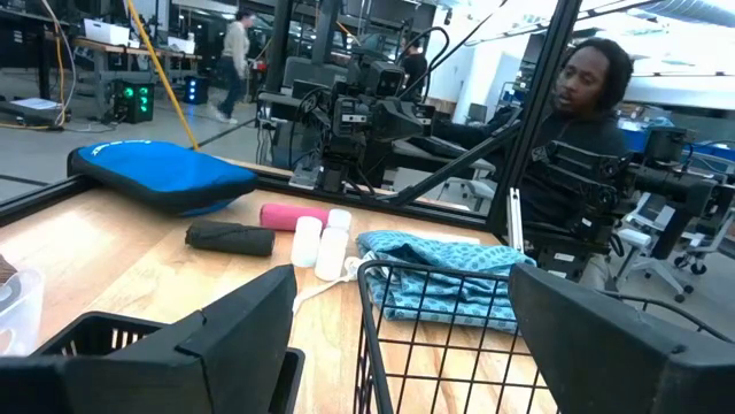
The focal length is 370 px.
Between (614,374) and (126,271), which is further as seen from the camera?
(126,271)

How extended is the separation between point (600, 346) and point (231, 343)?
69mm

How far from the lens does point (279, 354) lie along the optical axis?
9.1 centimetres

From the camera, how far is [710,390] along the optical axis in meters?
0.051

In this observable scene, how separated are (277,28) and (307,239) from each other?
845 millimetres

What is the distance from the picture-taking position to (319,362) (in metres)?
0.330

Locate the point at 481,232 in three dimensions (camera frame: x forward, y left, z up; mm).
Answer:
(782, -234, -47)

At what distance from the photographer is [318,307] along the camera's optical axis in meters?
0.409

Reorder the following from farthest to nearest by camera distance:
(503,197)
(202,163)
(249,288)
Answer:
1. (503,197)
2. (202,163)
3. (249,288)

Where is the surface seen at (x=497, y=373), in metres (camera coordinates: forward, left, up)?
(0.368, -0.126, -0.161)

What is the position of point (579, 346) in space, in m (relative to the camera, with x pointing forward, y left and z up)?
(0.077, -0.044, -0.028)

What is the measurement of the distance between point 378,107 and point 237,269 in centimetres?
30.4

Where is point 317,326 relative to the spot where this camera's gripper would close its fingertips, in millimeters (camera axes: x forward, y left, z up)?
(269, 64, -98)

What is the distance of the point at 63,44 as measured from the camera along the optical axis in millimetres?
3609

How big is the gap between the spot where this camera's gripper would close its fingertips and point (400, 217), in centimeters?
64.4

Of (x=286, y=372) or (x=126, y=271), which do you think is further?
(x=126, y=271)

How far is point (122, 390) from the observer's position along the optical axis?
4.1 cm

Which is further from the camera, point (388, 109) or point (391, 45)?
point (391, 45)

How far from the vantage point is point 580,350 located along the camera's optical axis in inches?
3.01

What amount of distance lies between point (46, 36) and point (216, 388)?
4.927 metres

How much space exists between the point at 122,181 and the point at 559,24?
759mm

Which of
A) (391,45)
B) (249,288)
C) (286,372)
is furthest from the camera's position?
(391,45)

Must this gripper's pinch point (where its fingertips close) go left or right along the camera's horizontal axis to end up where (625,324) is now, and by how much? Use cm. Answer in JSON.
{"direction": "right", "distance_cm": 3.6}

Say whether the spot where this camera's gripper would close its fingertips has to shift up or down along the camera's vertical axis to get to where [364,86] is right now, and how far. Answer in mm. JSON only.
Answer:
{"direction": "up", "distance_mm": 228}

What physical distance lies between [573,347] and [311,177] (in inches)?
29.42

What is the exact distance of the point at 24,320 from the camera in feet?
0.749

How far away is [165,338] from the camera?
0.062 m
